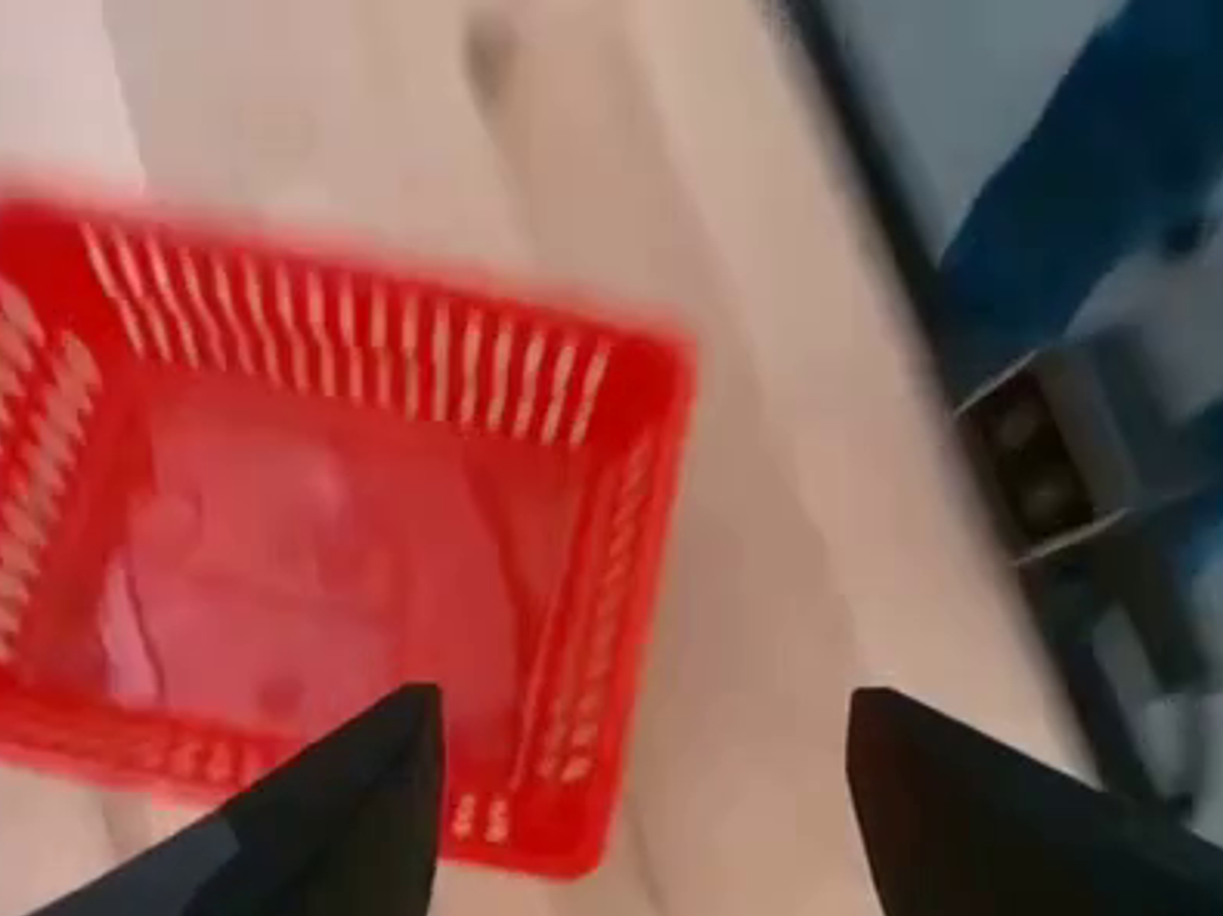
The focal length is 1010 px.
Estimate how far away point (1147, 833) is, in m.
0.071
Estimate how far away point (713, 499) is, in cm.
26.3
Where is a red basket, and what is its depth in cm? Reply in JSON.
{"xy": [277, 481], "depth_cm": 25.6}
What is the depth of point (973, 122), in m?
0.298
